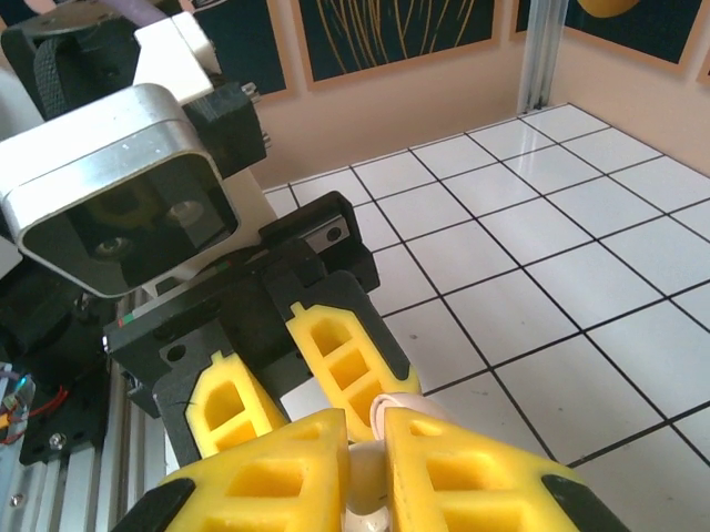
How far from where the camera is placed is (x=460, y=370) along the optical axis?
1.328 ft

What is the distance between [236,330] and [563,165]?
602 mm

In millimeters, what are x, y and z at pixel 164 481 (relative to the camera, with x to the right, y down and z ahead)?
(-28, 31, 63)

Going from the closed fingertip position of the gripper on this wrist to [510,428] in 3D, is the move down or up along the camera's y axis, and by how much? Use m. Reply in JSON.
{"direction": "down", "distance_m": 0.096}

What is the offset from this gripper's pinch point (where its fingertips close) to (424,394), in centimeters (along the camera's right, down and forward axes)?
(6.0, 7.6, 30.0)

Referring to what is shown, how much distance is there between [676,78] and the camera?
562 millimetres

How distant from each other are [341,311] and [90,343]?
1.329 ft

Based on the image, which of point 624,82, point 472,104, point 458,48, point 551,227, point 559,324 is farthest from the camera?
point 472,104

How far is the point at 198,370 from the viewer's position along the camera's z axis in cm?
12.5

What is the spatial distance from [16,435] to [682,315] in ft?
2.09

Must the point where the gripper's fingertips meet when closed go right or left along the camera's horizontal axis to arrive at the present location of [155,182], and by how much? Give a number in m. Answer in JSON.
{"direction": "left", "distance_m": 0.043}

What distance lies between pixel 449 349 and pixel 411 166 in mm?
338

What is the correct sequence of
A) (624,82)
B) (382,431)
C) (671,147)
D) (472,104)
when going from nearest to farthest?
(382,431) < (671,147) < (624,82) < (472,104)

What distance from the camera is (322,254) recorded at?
0.16 m

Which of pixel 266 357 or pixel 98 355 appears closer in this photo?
pixel 266 357

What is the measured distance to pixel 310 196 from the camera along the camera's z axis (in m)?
0.64

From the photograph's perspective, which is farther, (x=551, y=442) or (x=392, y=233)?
(x=392, y=233)

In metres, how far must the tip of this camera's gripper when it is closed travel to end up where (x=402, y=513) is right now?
0.04

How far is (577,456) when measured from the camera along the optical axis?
338 mm

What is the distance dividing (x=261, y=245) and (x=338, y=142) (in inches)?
24.35

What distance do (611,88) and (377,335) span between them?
28.31 inches

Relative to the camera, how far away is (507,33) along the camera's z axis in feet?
2.37

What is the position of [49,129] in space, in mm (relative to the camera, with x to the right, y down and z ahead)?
(-63, -29, 89)

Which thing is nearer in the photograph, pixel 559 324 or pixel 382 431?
pixel 382 431

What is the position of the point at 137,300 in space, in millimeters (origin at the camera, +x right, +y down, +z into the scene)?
(-261, 36, 523)

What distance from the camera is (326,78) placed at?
0.67 meters

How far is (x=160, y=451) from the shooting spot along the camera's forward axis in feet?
1.26
